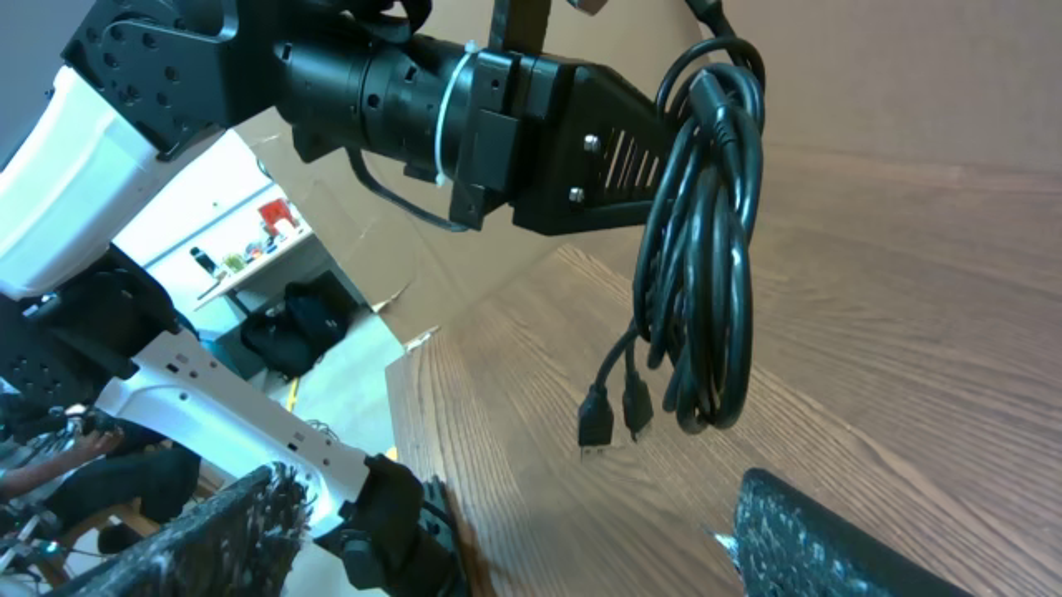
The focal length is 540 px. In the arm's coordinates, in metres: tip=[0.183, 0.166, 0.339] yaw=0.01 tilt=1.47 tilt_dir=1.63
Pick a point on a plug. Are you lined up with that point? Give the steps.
Plug: at (594, 408)
Where the gripper would land, going straight down: below the image
Gap right in the image ≈ -0.015 m
Gap up in the image ≈ 0.122 m
Image right, in the arm's axes = (cos(yaw), sin(yaw)) = (cos(0.01), sin(0.01)) = (1.000, 0.010)
Image up, in the arm's axes = (-sin(yaw), cos(yaw)) = (-0.010, 1.000)
Move = gap right · image right + gap up · image up = -0.015 · (1.000, 0.010) + 0.122 · (-0.010, 1.000) = (-0.016, 0.122) m
Goal = tip + move = (0.183, 0.166) + (-0.016, 0.122) = (0.167, 0.288) m
Distance to move = √((-0.016)² + 0.122²) = 0.123 m
Lined up (within 0.02 m)? 0.123 ≥ 0.02, so no
